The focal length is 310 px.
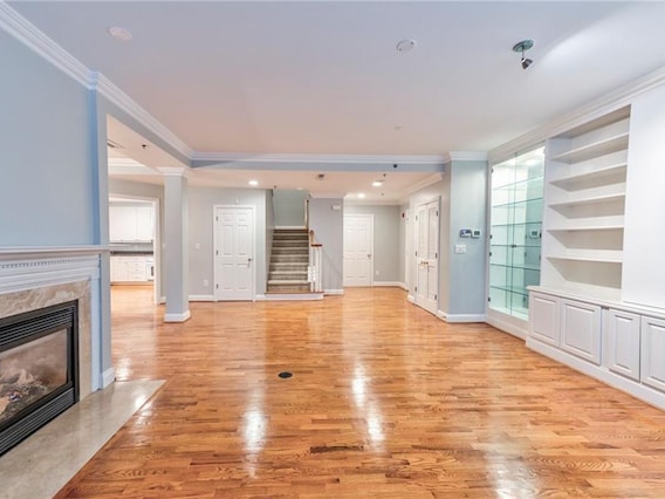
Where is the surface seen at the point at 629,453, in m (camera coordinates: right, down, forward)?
(1.88, 1.30, 2.04)

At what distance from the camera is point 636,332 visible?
2.73 metres

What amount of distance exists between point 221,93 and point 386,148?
2608mm

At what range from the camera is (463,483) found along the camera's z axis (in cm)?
175

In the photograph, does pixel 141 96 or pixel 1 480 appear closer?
pixel 1 480

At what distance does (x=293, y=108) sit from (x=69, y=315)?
9.00ft

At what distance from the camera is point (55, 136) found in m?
2.17

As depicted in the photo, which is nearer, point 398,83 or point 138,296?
point 398,83

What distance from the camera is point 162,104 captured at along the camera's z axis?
308 cm

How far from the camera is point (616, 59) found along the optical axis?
2488 mm

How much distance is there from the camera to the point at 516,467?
1881mm

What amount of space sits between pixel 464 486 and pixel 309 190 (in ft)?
19.4

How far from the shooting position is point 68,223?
7.56 feet

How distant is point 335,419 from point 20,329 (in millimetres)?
2250

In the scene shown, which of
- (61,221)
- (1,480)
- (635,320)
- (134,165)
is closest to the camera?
(1,480)

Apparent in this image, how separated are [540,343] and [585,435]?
5.75 feet

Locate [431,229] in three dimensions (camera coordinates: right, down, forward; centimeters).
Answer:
(183, -39, 582)

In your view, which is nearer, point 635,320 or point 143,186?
point 635,320

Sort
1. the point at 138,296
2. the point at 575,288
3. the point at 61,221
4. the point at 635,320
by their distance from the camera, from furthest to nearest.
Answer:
1. the point at 138,296
2. the point at 575,288
3. the point at 635,320
4. the point at 61,221

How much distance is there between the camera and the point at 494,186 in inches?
195

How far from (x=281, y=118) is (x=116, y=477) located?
11.0 ft

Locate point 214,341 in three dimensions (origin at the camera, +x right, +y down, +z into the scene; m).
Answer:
(-1.59, 1.23, 4.04)

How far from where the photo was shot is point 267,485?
1.68 m
